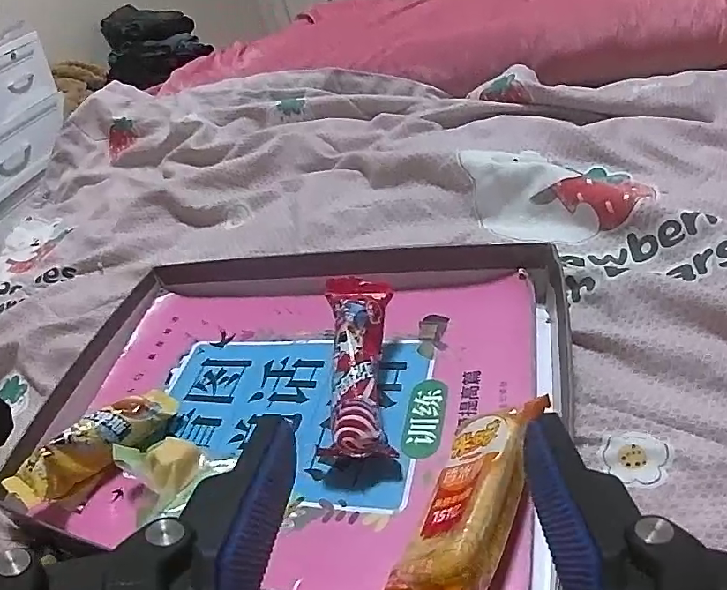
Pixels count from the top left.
**Question:** Check if the surface at x=203, y=537 is closer to camera than the surface at x=169, y=273.
**Answer:** Yes.

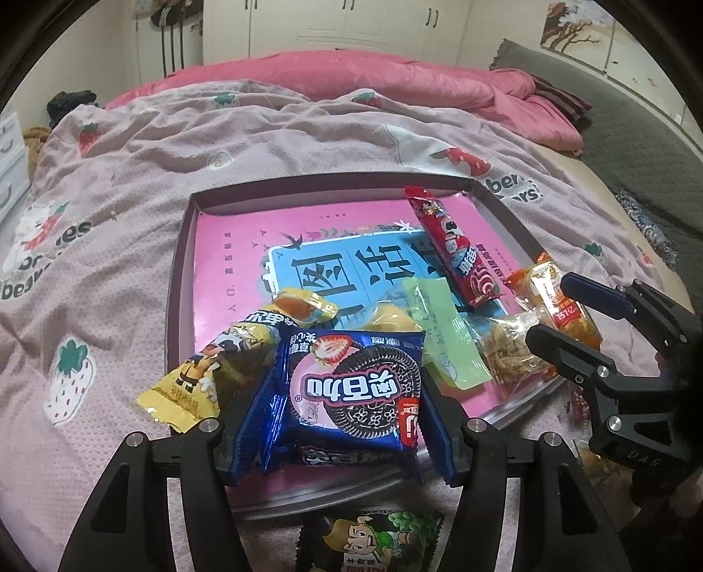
**Question:** Check if the surface at x=183, y=342 is closer to camera than the surface at x=173, y=482.
**Answer:** No.

